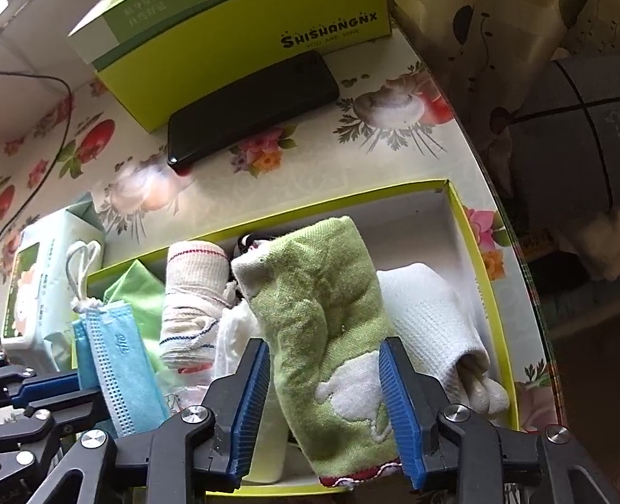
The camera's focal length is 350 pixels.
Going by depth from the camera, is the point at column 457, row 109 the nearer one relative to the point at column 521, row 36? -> No
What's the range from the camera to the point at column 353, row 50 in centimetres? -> 29.6
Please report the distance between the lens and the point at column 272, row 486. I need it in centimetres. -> 15.7
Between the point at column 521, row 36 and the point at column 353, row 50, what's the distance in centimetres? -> 17.2
